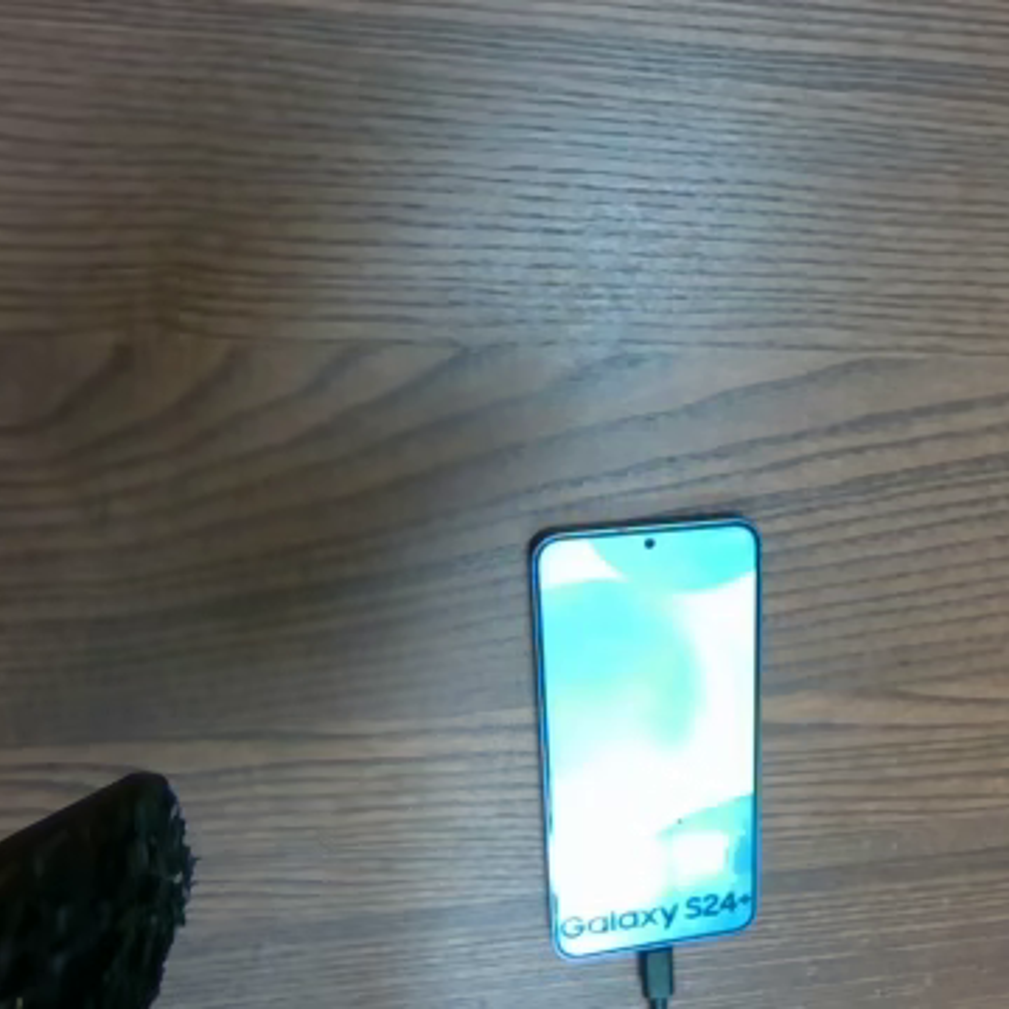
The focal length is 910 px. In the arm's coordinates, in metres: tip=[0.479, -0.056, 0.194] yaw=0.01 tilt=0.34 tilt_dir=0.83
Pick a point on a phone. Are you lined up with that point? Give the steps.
Phone: at (643, 587)
Where the gripper would land: (480, 482)
Gap right in the image ≈ 0.051 m
Gap up in the image ≈ -0.034 m
Image right, in the arm's axes = (cos(yaw), sin(yaw)) = (cos(0.01), sin(0.01)) = (1.000, 0.010)
Image up, in the arm's axes = (-sin(yaw), cos(yaw)) = (-0.010, 1.000)
Move = gap right * image right + gap up * image up = 0.051 * (1.000, 0.010) + (-0.034) * (-0.010, 1.000) = (0.051, -0.033) m
Target = tip + move = (0.479, -0.056) + (0.051, -0.033) = (0.530, -0.089) m
Length of the move = sqrt(0.051^2 + (-0.033)^2) = 0.061 m
Lined up (within 0.02 m)? 0.061 >= 0.02, so no
